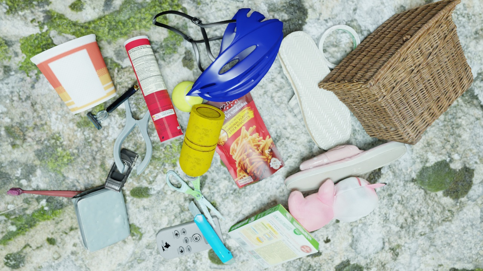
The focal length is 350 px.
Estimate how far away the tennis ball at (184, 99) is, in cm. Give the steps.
Edge pixels: (175, 85), (190, 111)
Real size across the line of sight ≈ 6.2 cm
Size in pixels = √((190 − 175)² + (111 − 85)²) = 30 px
Depth = focal length × real size / size in pixels = 350 × 6.2 / 30 = 72.3 cm
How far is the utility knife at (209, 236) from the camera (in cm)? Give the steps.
Edge pixels: (189, 205), (231, 263)
Real size across the line of sight ≈ 16.6 cm
Size in pixels = √((231 − 189)² + (263 − 205)²) = 72 px
Depth = focal length × real size / size in pixels = 350 × 16.6 / 72 = 80.7 cm
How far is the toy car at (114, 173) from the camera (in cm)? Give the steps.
Edge pixels: (131, 150), (111, 190)
Real size across the line of sight ≈ 9.5 cm
Size in pixels = √((131 − 111)² + (190 − 150)²) = 45 px
Depth = focal length × real size / size in pixels = 350 × 9.5 / 45 = 73.9 cm
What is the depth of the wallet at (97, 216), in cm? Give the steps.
Edge pixels: (97, 189), (111, 245)
Real size across the line of sight ≈ 12.4 cm
Size in pixels = √((111 − 97)² + (245 − 189)²) = 58 px
Depth = focal length × real size / size in pixels = 350 × 12.4 / 58 = 74.8 cm
